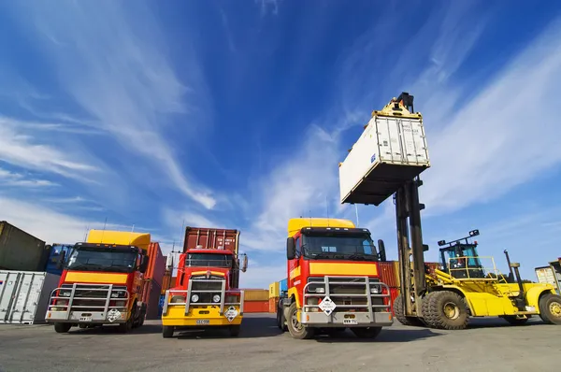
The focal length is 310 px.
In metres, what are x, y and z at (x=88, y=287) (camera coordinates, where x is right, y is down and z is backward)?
(-6.05, 3.19, -9.64)

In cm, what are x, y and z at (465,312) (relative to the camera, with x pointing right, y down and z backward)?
(672, 461, -1115)

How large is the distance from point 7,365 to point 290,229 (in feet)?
27.8

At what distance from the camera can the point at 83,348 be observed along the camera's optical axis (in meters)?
6.99

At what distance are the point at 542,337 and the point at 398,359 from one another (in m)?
6.01

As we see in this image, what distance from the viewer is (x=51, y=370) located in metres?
4.79

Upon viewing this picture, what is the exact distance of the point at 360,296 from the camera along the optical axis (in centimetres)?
780

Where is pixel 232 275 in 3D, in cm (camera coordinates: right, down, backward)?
(-174, 323, -1109)

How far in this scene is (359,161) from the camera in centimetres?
1335

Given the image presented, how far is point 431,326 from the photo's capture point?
1171cm

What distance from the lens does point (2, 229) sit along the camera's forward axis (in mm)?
15906

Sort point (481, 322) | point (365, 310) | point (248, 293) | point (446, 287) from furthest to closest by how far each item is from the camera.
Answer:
point (248, 293) > point (481, 322) > point (446, 287) > point (365, 310)

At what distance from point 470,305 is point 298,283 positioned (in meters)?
7.45

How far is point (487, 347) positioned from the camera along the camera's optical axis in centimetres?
700

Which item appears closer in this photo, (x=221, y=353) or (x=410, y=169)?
(x=221, y=353)

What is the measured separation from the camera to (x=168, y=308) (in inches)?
347

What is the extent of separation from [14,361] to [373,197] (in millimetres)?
13244

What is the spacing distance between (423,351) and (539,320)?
14.9 meters

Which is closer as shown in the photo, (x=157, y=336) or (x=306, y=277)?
(x=306, y=277)

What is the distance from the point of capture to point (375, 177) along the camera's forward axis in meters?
12.7

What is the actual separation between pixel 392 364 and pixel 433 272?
10.8 meters

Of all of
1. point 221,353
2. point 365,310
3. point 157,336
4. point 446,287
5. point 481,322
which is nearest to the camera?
point 221,353

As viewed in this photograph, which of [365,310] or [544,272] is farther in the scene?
[544,272]
